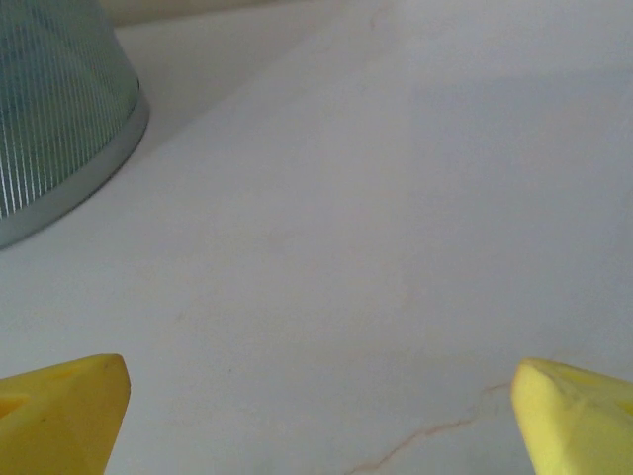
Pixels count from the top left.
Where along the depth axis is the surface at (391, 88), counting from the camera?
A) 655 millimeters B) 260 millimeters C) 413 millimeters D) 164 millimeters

B) 260 millimeters

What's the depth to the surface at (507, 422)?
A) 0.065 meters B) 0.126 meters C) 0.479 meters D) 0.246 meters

B) 0.126 meters

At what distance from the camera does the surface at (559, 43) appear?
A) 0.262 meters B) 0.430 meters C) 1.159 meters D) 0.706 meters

A) 0.262 meters

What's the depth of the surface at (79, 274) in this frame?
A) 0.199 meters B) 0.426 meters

A) 0.199 meters

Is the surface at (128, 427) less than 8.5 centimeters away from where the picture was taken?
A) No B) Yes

A) No

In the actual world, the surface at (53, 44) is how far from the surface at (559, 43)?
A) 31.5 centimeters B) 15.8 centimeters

A) 31.5 centimeters

